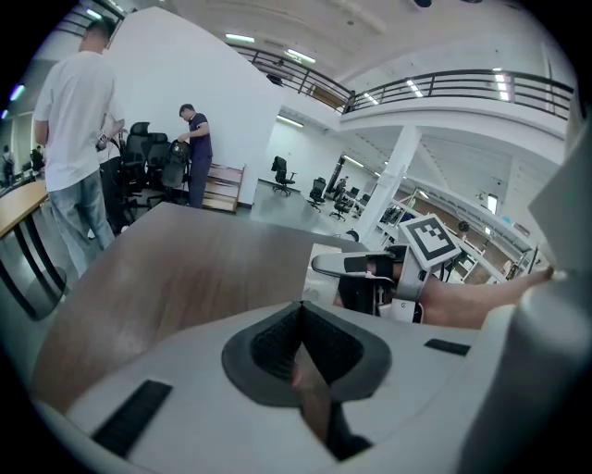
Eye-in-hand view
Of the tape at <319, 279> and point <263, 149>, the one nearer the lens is the tape at <319, 279>.
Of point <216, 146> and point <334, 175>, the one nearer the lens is point <216, 146>.
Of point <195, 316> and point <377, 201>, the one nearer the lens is point <195, 316>.
